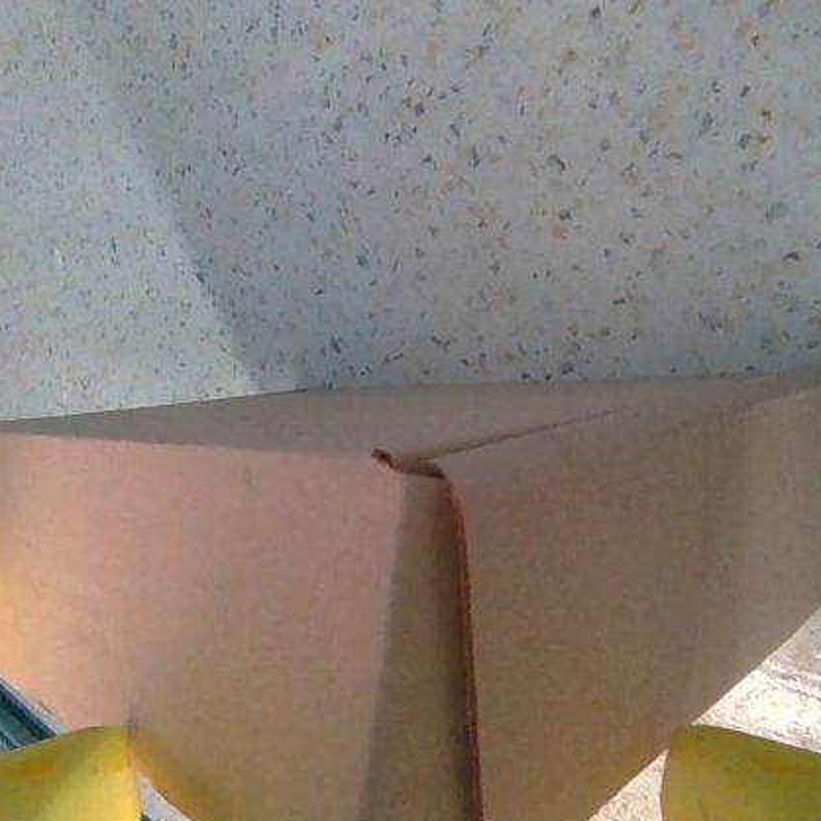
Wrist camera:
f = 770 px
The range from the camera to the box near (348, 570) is 7 centimeters.
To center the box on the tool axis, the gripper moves 0 centimeters to the left and 3 centimeters up.
